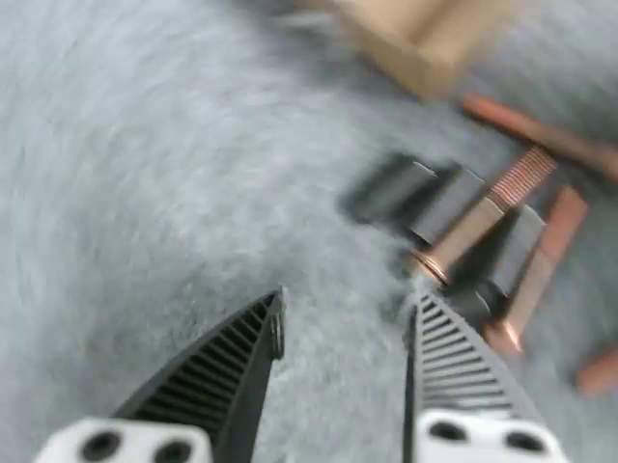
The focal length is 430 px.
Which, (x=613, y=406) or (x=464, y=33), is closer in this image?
(x=464, y=33)

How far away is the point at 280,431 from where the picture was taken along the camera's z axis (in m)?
0.216

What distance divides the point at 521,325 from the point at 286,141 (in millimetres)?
135

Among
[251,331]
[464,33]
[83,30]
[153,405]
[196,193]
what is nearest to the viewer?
[153,405]

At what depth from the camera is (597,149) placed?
17.0cm

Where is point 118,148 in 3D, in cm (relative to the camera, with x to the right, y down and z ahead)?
(-10.9, -4.8, 24.9)

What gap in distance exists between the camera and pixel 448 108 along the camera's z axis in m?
0.194

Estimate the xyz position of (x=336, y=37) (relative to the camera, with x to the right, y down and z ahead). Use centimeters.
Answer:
(1.3, -9.4, 21.1)

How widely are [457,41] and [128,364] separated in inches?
8.92

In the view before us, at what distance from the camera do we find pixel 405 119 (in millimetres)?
200

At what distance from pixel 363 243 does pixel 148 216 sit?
0.397ft

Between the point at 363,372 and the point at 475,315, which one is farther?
the point at 363,372

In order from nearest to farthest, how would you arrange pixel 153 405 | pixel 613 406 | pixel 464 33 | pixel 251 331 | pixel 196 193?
pixel 153 405
pixel 251 331
pixel 464 33
pixel 613 406
pixel 196 193

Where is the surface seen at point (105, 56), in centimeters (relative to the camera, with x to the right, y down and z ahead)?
(-11.8, -10.2, 25.4)

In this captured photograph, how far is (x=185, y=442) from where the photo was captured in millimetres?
73

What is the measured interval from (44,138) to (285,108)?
0.158 meters

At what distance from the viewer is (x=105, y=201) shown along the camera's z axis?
252 millimetres

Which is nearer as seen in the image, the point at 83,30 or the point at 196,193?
the point at 196,193

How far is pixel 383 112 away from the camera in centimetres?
20.3

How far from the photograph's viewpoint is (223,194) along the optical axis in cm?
22.6

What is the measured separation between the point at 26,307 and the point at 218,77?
0.606 feet

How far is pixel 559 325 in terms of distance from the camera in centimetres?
17.8

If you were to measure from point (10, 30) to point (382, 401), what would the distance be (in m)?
0.318
